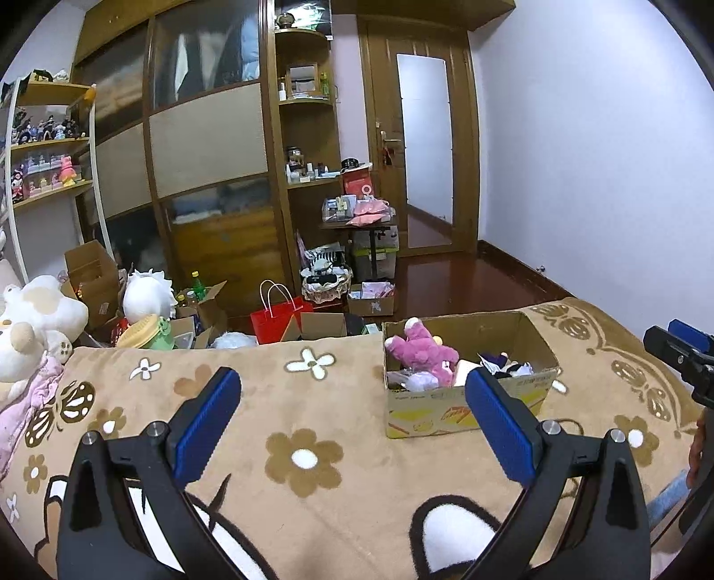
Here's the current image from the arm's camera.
Input: How far is the flowered tan blanket @ (312, 401) from where the picture was taken? In mm, please. A rough figure will do. Tell me briefly. If it isn't there, say 'unknown'.
Output: It's roughly 427 mm from the lens.
Input: What's the straight distance from the surface at (141, 414) over to the surface at (147, 384)? In mm, please. A rough figure will do. Tell me briefly.
Output: About 87 mm apart.
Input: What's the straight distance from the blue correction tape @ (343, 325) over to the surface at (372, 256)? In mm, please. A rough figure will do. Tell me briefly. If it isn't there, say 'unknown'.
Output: unknown
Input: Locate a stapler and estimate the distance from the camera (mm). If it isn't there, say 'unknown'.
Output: unknown
Input: Distance of the open cardboard box @ (513, 339) relative to the surface at (573, 393)? In mm, please. A rough figure will do. Tell me briefly. If it isn't there, say 'unknown'.
Output: Somewhere around 158 mm.
Input: Tell me how far into the scene the surface at (249, 108) sits, measured from the camera. In mm, please. A rough figure will do. Tell me briefly.
Output: Maybe 1039 mm.
Input: how far away is the white round plush @ (147, 294) from the camera in this shot
In mm, please. A rough figure will do. Tell me briefly. If it isn't there, say 'unknown'.
Output: Maybe 814 mm.
